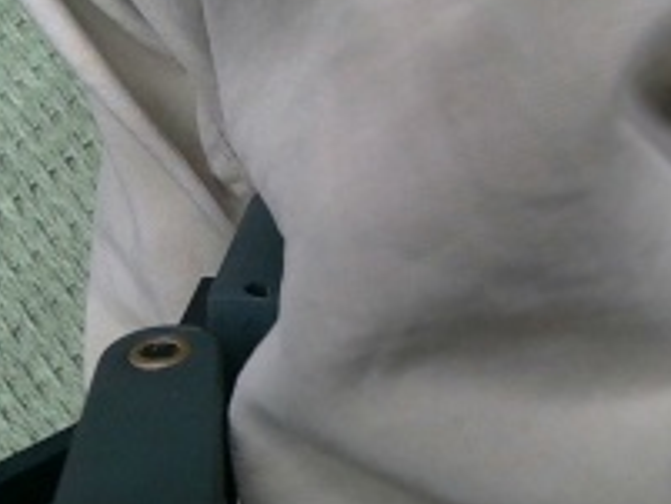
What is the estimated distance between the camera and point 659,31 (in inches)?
2.03

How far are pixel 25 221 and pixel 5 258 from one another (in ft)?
0.062

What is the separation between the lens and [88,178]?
34.2 cm

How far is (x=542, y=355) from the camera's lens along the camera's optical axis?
0.060 m

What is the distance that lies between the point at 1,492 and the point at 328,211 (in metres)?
0.044

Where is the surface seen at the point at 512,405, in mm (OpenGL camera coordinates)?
(15, -13, -61)

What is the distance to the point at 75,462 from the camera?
0.212 ft

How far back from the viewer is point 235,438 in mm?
72

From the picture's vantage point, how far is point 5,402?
12.99 inches

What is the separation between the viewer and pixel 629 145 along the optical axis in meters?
0.053

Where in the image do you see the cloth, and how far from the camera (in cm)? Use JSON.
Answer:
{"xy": [485, 342], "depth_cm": 6.1}

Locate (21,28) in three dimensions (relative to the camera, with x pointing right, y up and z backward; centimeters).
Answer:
(-15.2, 10.9, -36.2)

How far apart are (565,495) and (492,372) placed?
0.012m

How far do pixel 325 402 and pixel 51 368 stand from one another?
0.293m

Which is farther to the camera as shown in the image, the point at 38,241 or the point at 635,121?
the point at 38,241

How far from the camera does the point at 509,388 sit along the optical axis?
0.200 feet

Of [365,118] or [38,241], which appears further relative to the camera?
[38,241]
